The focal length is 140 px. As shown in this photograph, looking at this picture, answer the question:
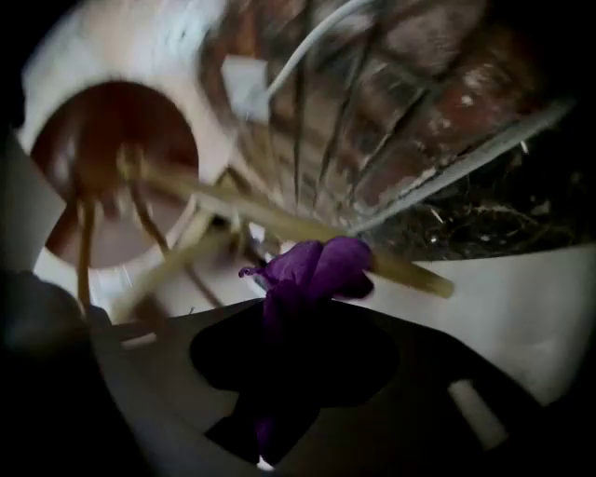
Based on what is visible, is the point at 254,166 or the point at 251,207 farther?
the point at 254,166

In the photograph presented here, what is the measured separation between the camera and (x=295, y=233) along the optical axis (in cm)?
15.4

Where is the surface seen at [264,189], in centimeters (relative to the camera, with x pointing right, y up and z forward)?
(-14.2, 21.0, 58.6)

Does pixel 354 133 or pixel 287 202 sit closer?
pixel 354 133

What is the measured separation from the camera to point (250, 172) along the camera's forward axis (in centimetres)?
52.8

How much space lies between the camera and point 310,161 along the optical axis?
8.81 inches

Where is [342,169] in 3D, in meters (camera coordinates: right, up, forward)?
(0.066, 0.101, 0.190)

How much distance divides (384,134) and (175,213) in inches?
27.46

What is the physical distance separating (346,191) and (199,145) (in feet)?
1.717

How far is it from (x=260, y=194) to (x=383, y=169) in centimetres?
68.4

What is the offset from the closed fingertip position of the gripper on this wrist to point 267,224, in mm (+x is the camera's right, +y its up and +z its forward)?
(-26, 68, 46)

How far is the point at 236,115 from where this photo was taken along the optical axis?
226 millimetres

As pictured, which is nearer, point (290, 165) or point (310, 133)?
point (310, 133)

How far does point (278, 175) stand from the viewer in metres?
0.361

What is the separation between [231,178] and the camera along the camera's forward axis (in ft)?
2.179

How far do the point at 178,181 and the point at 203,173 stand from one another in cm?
43.9

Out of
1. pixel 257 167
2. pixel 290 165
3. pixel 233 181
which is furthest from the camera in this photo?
pixel 233 181

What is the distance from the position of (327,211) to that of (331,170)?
150 millimetres

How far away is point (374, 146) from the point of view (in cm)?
12.4

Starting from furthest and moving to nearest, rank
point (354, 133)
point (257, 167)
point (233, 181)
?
point (233, 181)
point (257, 167)
point (354, 133)

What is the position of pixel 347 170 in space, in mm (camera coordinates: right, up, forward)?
(72, 98, 184)

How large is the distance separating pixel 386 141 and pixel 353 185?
0.320 ft

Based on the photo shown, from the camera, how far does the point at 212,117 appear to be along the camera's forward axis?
301 mm

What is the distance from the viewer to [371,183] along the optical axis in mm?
175

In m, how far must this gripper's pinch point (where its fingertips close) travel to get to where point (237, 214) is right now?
0.114

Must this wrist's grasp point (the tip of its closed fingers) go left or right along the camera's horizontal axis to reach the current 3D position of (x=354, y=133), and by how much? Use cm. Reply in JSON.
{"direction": "right", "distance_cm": 6.9}
